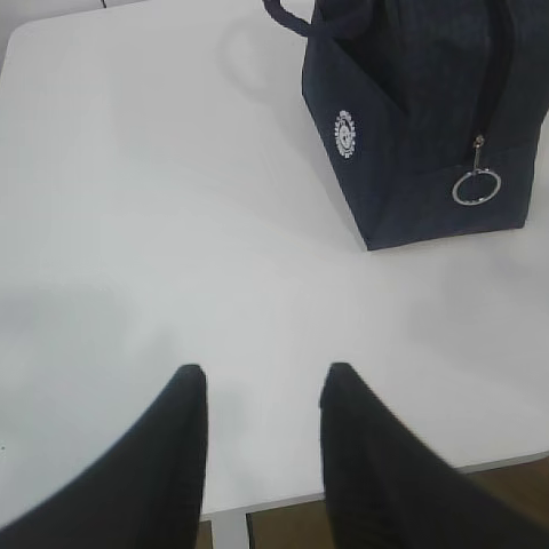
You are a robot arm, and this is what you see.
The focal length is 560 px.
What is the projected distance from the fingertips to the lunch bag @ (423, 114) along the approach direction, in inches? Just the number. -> 9.4
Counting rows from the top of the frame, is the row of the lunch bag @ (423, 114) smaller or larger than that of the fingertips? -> smaller
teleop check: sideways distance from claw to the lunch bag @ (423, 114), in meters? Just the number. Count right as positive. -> 0.096
